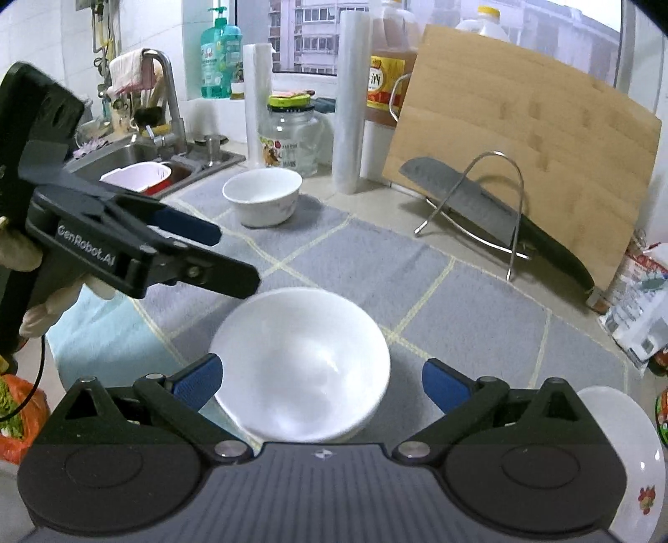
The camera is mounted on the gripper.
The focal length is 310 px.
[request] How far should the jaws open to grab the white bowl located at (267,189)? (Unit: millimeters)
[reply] Somewhere near 87 millimeters.
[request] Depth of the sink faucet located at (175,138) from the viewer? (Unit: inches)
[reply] Roughly 24.8 inches from the viewpoint.
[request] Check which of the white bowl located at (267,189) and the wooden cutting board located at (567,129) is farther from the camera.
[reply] The more distant is the white bowl.
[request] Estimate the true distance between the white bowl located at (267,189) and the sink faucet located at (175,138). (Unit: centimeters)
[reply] About 40.0 centimeters.
